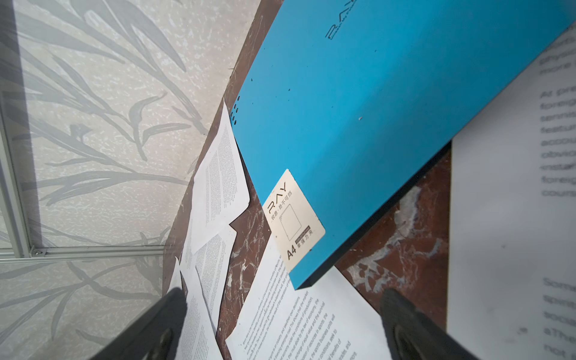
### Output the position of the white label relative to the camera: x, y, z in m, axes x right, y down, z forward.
(0.015, 0.041, 0.189)

